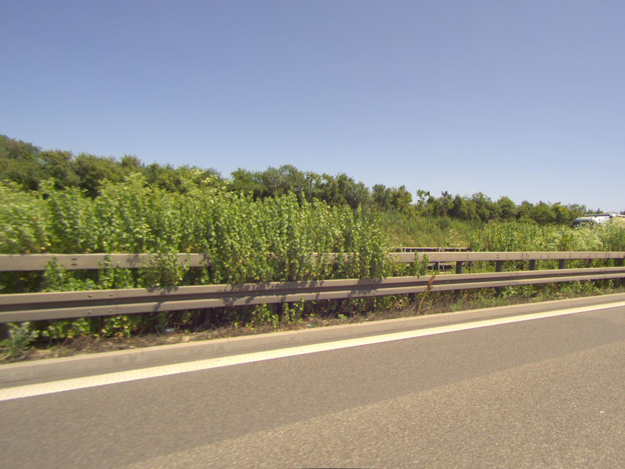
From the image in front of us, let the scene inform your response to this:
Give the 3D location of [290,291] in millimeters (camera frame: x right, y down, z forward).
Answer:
(-341, 852, 5969)

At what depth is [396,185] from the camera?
4181cm

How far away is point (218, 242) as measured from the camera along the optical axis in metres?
5.56

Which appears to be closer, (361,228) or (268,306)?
(268,306)

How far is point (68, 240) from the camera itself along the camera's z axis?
4.93m

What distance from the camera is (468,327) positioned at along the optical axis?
618 centimetres

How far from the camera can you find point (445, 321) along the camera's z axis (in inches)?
255

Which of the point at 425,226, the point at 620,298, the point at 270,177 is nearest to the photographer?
the point at 620,298

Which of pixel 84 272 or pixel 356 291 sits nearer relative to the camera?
pixel 84 272

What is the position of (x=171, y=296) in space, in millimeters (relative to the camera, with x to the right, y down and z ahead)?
(-1863, 791, 5236)

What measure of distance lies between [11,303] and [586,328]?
8.14 metres

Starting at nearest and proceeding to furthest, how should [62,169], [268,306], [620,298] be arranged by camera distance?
[268,306]
[620,298]
[62,169]

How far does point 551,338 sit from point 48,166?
3011 centimetres

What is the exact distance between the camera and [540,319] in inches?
271

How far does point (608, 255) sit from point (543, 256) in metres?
1.72

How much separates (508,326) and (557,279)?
4.60 m

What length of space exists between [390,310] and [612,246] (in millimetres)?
9295

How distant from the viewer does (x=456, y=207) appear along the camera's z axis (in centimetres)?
4539

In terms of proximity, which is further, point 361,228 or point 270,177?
point 270,177

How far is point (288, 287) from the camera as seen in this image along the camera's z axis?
6047 millimetres

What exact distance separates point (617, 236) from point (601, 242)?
49cm

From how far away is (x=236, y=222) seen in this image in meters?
5.53

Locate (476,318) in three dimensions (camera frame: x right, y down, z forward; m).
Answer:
(2.96, 1.46, 6.77)
